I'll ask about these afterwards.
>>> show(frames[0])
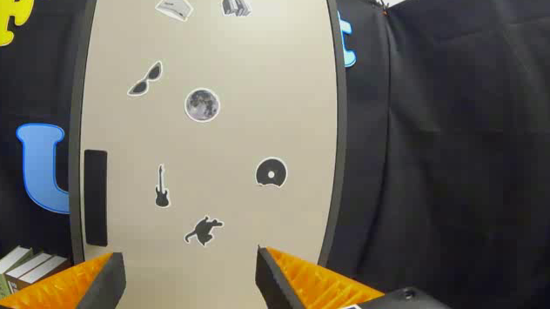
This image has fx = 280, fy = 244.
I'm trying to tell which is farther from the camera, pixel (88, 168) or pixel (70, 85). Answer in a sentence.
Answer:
Of pixel (88, 168) and pixel (70, 85), the one farther from the camera is pixel (70, 85).
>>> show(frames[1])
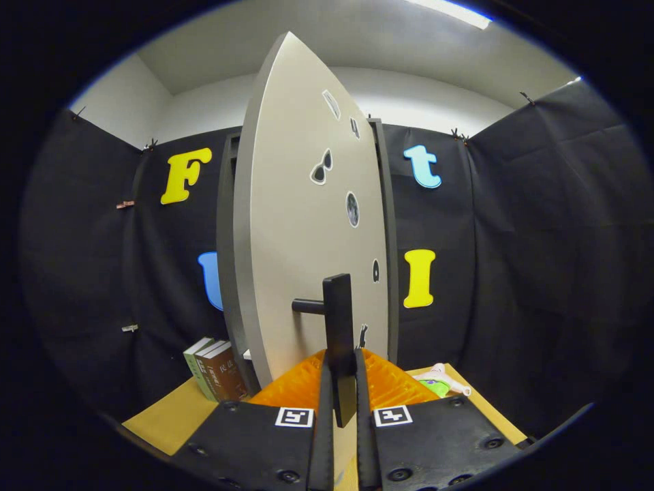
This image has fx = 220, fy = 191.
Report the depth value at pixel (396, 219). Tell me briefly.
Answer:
In camera coordinates, pixel (396, 219) has a depth of 996 millimetres.
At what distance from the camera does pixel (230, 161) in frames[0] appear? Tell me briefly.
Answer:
Pixel (230, 161) in frames[0] is at a depth of 366 millimetres.
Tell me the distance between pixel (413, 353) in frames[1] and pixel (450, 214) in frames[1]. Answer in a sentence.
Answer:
The 3D distance between pixel (413, 353) in frames[1] and pixel (450, 214) in frames[1] comes to 864 millimetres.
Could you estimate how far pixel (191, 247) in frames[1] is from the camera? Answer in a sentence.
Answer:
The z-distance from the camera to pixel (191, 247) in frames[1] is 885 millimetres.
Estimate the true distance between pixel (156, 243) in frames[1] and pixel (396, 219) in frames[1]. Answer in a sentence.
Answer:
The Euclidean distance from pixel (156, 243) in frames[1] to pixel (396, 219) in frames[1] measures 1171 millimetres.
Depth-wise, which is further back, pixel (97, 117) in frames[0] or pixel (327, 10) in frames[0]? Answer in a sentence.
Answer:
Ranking pixel (97, 117) in frames[0] and pixel (327, 10) in frames[0] by depth, the farther comes out as pixel (327, 10) in frames[0].
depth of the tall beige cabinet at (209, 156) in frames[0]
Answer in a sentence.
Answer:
Measured from the camera, the tall beige cabinet at (209, 156) in frames[0] is 357 millimetres away.
